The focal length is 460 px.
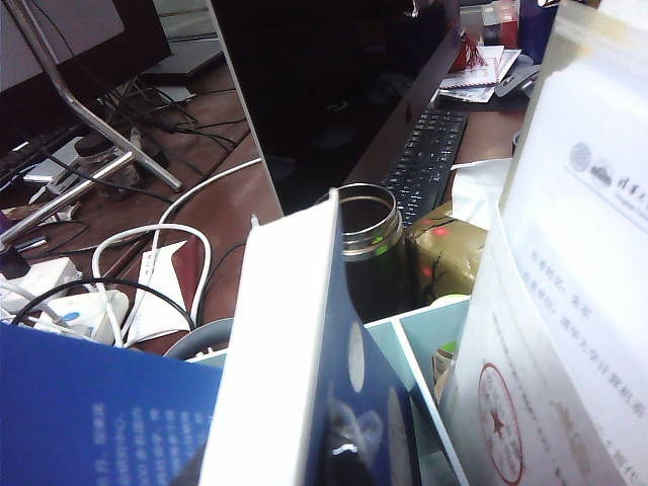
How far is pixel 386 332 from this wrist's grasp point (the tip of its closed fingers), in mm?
169

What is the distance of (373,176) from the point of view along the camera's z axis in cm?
53.7

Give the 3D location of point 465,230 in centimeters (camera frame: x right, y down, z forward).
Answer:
(12.4, -1.3, 43.0)

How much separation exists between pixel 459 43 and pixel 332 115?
0.538 meters

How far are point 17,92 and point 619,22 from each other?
0.790 meters

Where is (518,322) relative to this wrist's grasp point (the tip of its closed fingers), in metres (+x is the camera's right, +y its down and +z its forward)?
(0.073, -0.011, 0.063)

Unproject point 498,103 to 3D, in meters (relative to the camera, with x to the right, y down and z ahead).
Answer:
(0.285, -0.241, 0.793)

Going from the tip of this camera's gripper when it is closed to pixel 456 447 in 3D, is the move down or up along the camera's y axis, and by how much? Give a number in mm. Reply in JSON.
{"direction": "down", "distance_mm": 67}

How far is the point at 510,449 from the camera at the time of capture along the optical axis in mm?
167

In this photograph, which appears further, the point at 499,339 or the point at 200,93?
the point at 200,93

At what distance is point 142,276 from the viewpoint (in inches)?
24.23

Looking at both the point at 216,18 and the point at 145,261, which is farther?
the point at 145,261

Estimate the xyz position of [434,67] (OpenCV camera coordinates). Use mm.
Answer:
(157, -273, 711)

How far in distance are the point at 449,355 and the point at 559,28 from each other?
0.616 ft

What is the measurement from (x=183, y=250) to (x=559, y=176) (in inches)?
22.50

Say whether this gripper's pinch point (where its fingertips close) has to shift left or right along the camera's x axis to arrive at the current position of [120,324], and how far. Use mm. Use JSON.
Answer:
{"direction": "left", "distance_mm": 238}

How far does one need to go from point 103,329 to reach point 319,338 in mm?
501

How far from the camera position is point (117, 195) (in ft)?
2.646

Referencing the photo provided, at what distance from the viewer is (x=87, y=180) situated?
755mm

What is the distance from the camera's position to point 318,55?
378mm

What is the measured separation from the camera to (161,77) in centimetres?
120.5

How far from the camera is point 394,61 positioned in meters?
0.543

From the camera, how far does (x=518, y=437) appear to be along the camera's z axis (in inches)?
6.28

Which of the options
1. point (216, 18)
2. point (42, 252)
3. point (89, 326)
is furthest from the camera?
point (42, 252)

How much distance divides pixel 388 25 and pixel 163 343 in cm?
43.0

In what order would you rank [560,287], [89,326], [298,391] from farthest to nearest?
[89,326] → [560,287] → [298,391]

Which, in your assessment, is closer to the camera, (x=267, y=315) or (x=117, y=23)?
(x=267, y=315)
